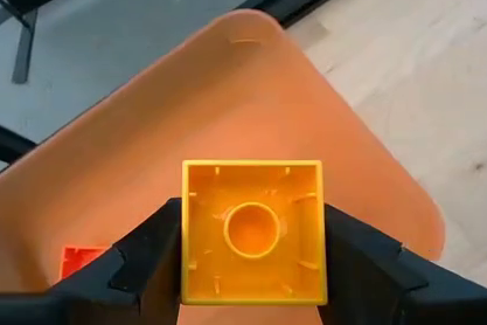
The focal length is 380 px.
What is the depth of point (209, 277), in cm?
8.5
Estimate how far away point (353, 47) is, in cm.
21.6
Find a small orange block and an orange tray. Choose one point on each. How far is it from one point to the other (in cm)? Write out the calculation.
Small orange block: pixel (254, 223), depth ~ 8.7 cm
Orange tray: pixel (232, 99), depth ~ 22.1 cm
Difference across the image ~ 4.9 cm
Depth difference = 22.1 - 8.7 = 13.4 cm
Straight-line distance = sqrt(difference across the image**2 + depth difference**2) = sqrt(4.9**2 + 13.4**2) = 14.3 cm
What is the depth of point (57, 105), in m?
1.273
